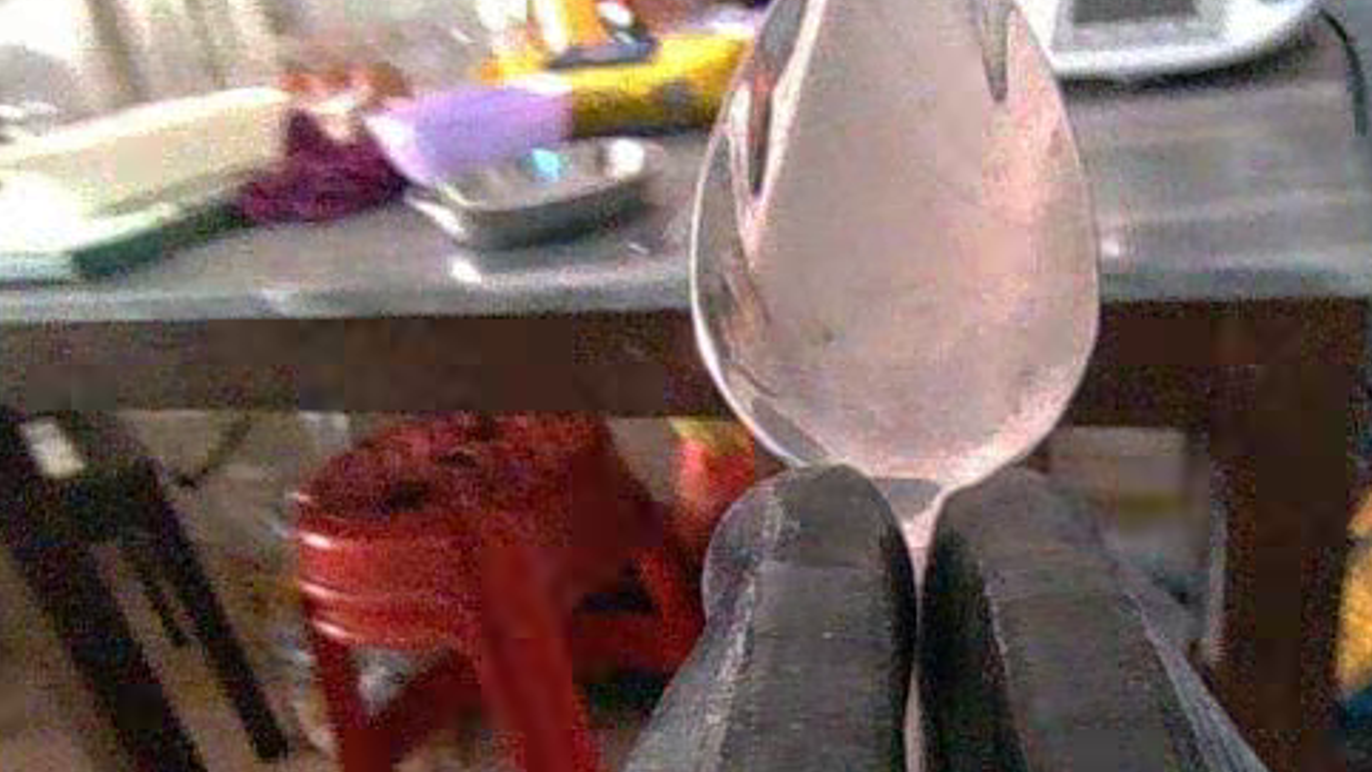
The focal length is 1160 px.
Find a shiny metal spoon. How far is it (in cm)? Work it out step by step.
Position in the image: (900, 192)
Opposite edges: (737, 413), (1047, 60)
Size in pixels = sqrt((1047 - 737)**2 + (413 - 60)**2) = 470 px
True size ~ 4.9 cm
Depth = focal length * true size / size in pixels = 1160 * 4.9 / 470 = 12.1 cm
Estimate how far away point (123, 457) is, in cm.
120.3
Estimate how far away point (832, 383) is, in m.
0.120
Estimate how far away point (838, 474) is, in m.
0.094
